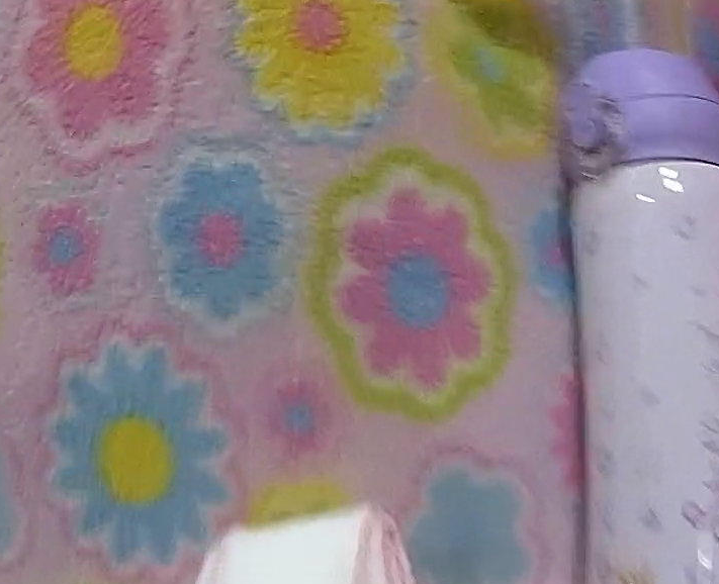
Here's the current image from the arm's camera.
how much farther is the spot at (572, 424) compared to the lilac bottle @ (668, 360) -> 34 millimetres
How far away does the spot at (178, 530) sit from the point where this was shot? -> 241 millimetres
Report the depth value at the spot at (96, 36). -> 219 millimetres
